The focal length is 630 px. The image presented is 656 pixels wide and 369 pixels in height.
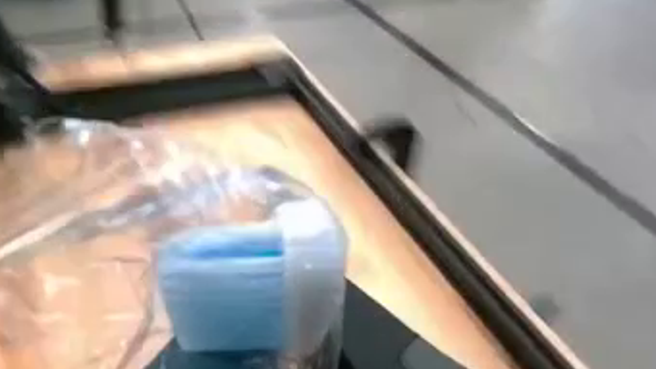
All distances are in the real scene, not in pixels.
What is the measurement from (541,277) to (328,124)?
1323 mm

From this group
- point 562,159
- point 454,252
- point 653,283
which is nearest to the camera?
point 454,252

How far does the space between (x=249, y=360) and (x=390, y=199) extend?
0.54 meters

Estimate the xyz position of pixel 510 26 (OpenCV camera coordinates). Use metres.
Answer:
(0.895, -0.796, 3.324)

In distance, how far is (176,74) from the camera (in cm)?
76.1

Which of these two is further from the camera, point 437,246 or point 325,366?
point 437,246

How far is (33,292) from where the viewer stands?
465 mm

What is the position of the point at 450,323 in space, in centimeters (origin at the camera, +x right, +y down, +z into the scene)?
(9.1, 10.6, 50.2)

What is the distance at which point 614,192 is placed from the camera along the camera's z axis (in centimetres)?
221.8

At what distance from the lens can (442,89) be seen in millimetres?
2703

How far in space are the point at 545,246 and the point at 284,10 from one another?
1897mm

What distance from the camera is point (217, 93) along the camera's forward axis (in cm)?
73.1

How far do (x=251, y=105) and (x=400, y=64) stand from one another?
7.211 ft

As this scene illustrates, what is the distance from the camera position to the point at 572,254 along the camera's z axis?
194.1cm

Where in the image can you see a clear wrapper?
[240, 284]

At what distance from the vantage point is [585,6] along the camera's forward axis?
3.62m

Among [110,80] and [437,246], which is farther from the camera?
[110,80]

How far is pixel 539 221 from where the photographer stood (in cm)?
205.1
